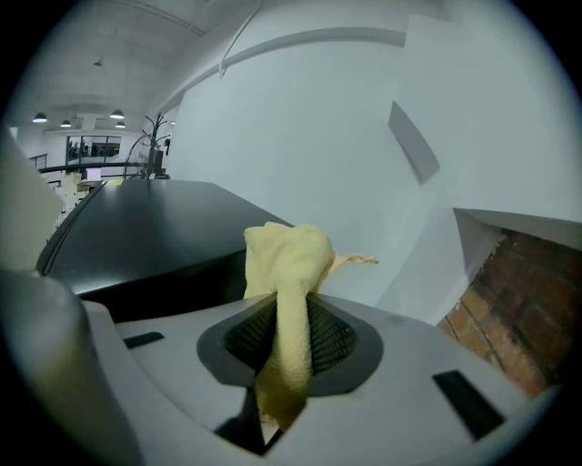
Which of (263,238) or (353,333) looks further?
(263,238)

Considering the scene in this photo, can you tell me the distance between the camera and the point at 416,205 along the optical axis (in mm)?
361

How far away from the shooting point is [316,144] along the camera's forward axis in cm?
50.4

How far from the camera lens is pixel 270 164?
0.618 meters

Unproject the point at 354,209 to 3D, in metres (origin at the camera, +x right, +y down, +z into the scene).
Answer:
(0.223, -0.073, 0.477)

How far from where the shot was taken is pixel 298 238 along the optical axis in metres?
0.127

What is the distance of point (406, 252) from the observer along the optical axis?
0.366 meters

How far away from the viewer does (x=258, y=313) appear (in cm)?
8.0

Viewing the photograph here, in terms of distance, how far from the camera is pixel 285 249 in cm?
12.3

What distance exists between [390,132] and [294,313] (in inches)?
23.79

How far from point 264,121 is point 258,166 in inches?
9.49

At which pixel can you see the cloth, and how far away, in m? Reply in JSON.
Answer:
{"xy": [286, 259], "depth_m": 0.117}

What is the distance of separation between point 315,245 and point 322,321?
0.064 m

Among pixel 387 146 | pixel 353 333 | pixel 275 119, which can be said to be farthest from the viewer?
pixel 275 119

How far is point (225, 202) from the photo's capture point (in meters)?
0.299

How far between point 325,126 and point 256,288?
24.09 inches

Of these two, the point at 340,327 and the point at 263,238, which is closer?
the point at 340,327

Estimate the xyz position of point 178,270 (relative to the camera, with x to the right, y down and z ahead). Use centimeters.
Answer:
(-10.5, 3.8, 10.3)
